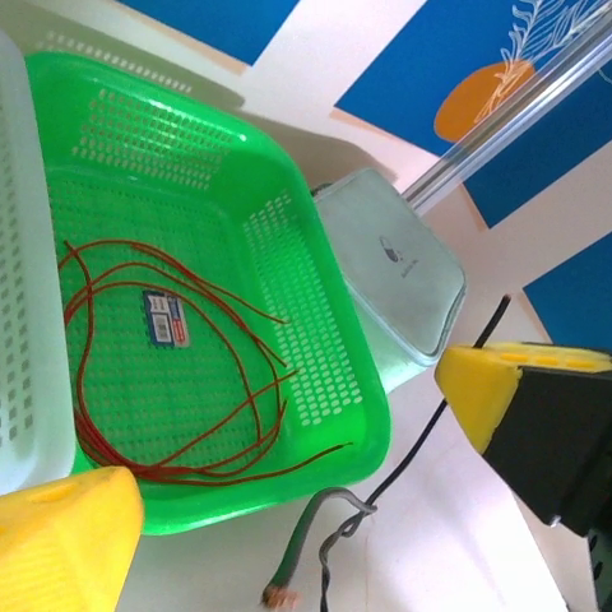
With the little blue-and-white barcode label as reference, camera depth of the white basket at (19,394): closer.
In image coordinates, the little blue-and-white barcode label lies on the following side of the gripper: left.
the way the white basket at (19,394) has to move sideways to be horizontally centred in the shot: right.
